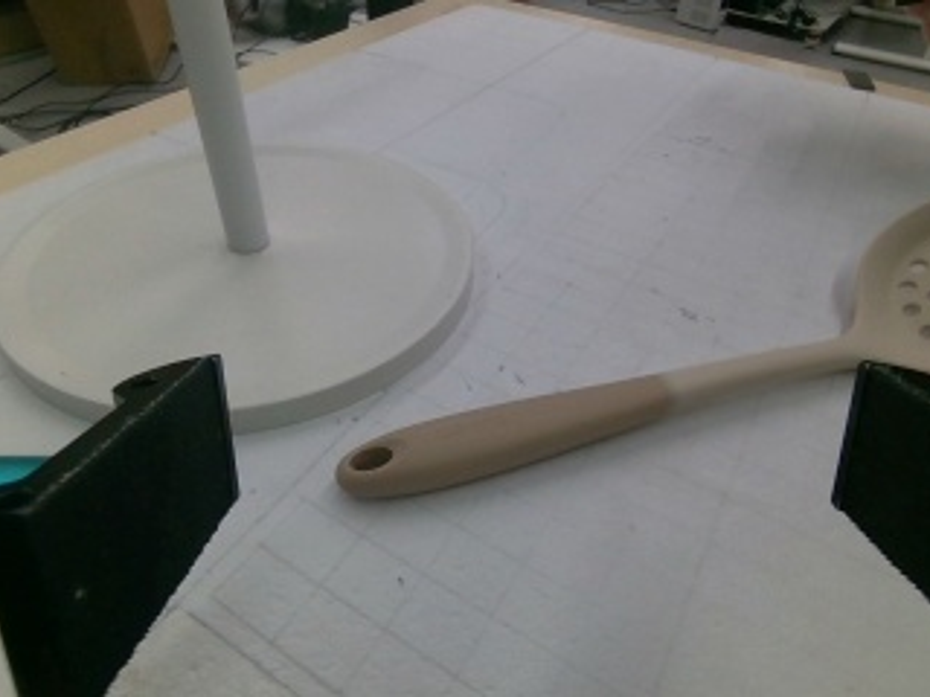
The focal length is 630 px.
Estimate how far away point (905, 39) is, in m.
2.81
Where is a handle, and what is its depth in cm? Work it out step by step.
Location: (469, 445)
Edge pixels: (589, 386), (602, 437)
Apparent span = √((602 − 589)² + (437 − 386)²) = 53 px
Actual span ≈ 1.9 cm
Depth = focal length × actual span ÷ apparent span = 630 × 1.9 ÷ 53 = 22.6 cm
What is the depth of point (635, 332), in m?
0.28
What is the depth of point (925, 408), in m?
0.08
